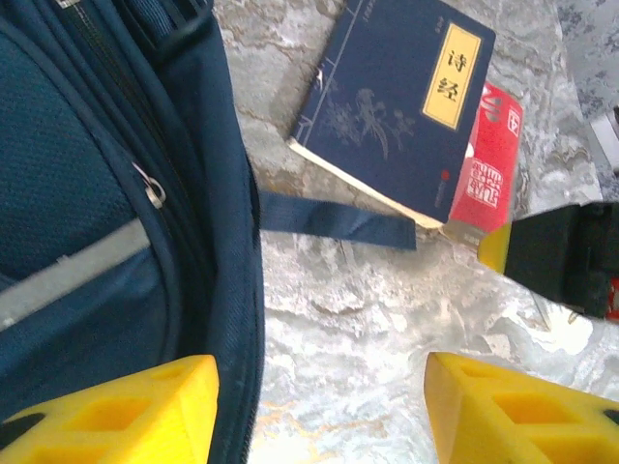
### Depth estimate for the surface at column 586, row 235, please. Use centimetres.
21.5 centimetres.

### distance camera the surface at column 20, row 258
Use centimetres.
12.0 centimetres.

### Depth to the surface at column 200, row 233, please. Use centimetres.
14.9 centimetres.

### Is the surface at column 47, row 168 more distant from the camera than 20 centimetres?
No.

